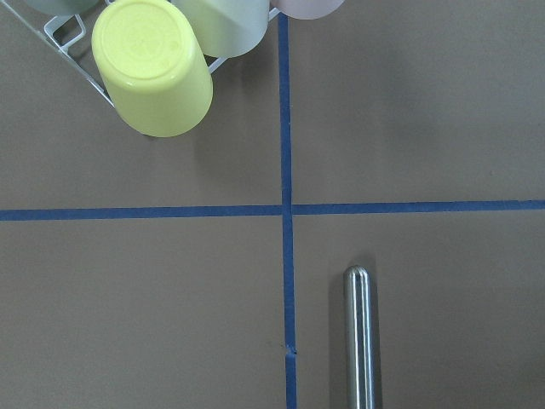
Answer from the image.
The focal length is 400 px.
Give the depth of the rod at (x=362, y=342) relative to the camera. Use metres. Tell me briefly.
The rod at (x=362, y=342) is at a depth of 0.368 meters.
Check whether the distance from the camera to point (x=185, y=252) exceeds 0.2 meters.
Yes
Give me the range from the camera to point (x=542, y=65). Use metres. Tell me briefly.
The camera sees point (x=542, y=65) at a depth of 0.401 meters.
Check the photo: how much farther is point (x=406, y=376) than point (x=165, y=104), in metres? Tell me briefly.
The difference in camera distance, point (x=406, y=376) minus point (x=165, y=104), is 0.140 meters.
